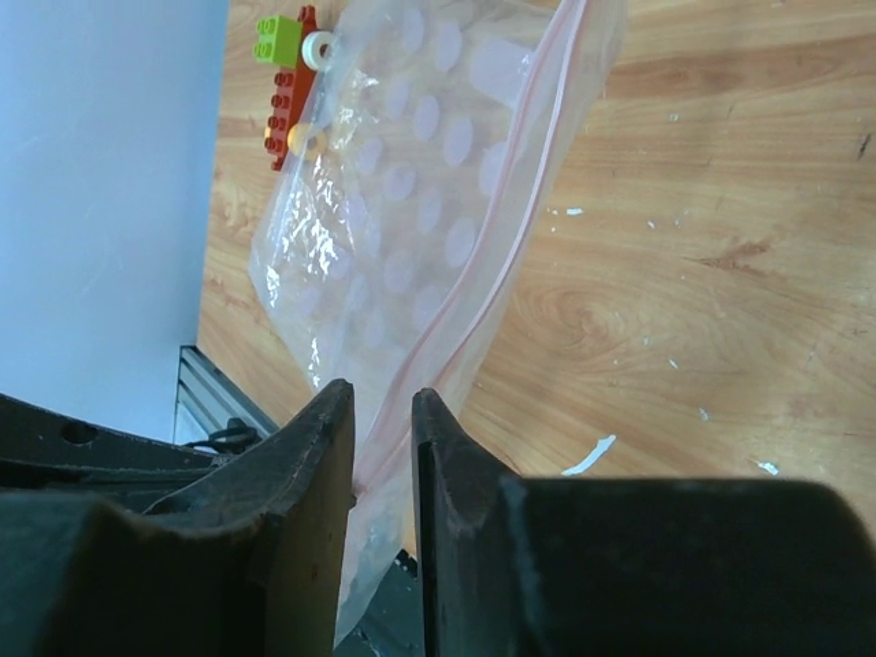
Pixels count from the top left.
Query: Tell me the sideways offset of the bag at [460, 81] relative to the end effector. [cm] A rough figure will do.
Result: right: 4 cm
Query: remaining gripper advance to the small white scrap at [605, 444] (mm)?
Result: approximately 36 mm
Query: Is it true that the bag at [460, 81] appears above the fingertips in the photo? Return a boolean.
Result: true
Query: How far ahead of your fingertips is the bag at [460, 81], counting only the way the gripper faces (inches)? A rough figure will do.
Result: approximately 9 in
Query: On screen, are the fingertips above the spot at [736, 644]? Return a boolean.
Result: true
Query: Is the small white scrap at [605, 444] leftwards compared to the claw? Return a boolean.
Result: false
